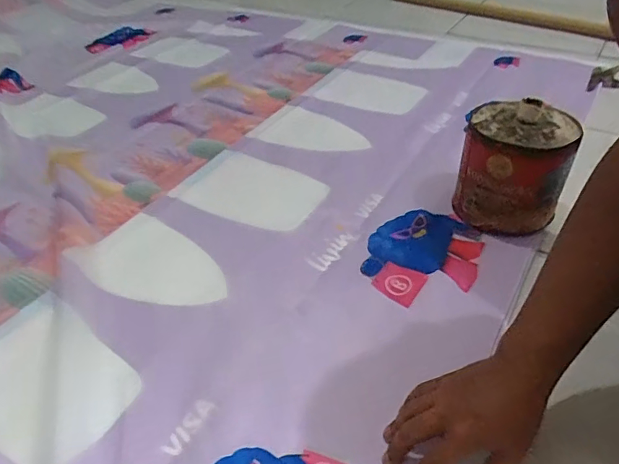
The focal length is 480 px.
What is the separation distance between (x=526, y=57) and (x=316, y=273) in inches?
34.73

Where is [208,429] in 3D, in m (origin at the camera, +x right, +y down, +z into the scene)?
(-0.107, 0.211, 0.509)

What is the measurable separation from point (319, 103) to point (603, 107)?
23.79 inches

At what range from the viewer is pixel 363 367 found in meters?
0.557

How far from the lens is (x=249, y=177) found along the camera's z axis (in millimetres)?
855

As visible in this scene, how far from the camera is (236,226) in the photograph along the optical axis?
728mm

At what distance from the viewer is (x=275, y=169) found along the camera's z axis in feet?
2.852

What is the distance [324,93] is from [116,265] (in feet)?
2.222

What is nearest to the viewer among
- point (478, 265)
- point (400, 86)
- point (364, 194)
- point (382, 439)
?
point (382, 439)

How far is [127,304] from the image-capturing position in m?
0.630

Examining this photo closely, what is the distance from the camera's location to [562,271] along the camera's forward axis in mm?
427

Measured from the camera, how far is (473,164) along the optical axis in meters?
0.657

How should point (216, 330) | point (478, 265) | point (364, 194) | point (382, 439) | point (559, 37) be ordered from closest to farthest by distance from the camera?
1. point (382, 439)
2. point (216, 330)
3. point (478, 265)
4. point (364, 194)
5. point (559, 37)

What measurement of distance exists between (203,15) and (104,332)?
122.3 cm

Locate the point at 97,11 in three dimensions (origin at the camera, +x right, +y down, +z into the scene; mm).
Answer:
(-679, -707, 1530)

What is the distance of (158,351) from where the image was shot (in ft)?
1.856

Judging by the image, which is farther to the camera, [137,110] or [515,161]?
[137,110]

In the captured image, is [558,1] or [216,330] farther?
[558,1]

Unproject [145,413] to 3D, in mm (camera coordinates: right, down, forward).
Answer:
(-179, 197, 519)

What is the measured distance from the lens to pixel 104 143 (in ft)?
3.075

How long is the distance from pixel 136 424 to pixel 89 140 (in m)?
0.635

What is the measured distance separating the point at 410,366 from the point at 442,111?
0.646 metres

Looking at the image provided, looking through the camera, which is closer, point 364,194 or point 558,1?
point 364,194
